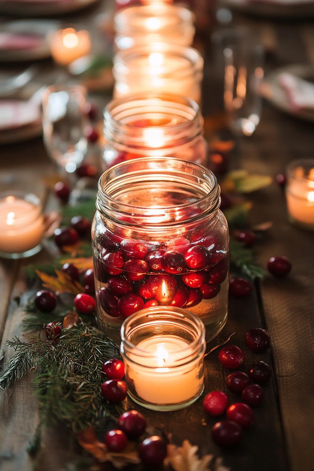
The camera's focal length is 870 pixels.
[request] Judging from the image, how far is the cranberry @ column 227, row 433 from the glass votive holder @ column 164, row 357? In meters, please. Tell me briefly.
[reply] Roughly 0.062 metres in a straight line.
[request] How far into the scene is the lit candle @ column 69, row 45, counting from the camera? In meters, please. Tell me briefly.
[reply] Roughly 1.155 metres.
[request] Find the real distance, not the image one, between the red cranberry @ column 153, row 451 and the glass mason jar with cranberries @ column 159, row 243. In meters, please. Answer in a sentence.
[reply] The distance is about 0.141 metres.
[request] Guess how far the glass votive holder @ column 164, row 357 is from the lens. In meters, please. Tell me briefly.
[reply] Approximately 0.560 metres.
